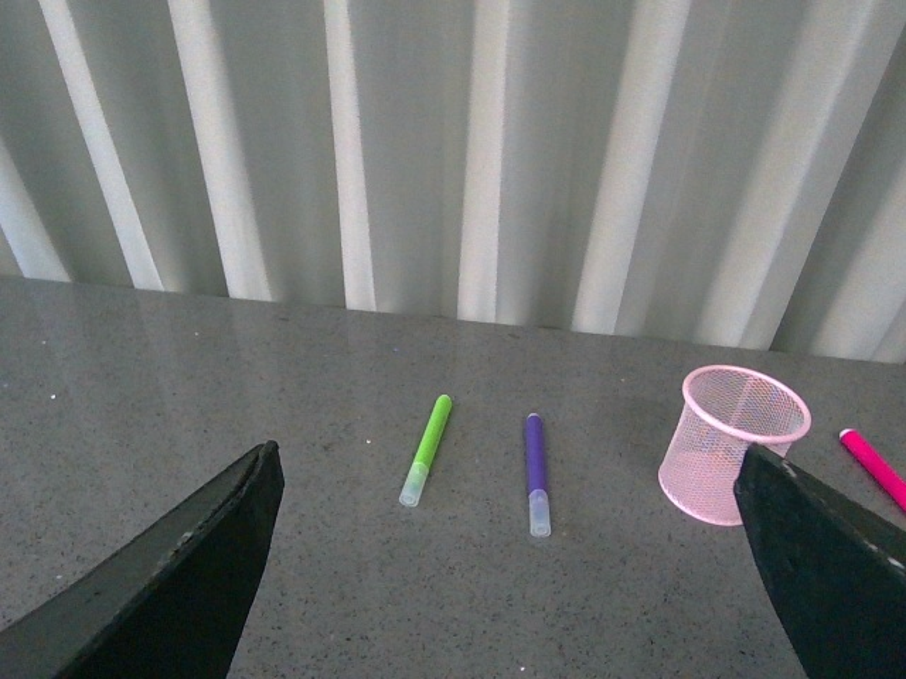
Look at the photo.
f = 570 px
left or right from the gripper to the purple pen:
right
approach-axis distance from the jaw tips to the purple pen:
242 millimeters
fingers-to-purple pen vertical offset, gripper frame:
down by 262 millimeters
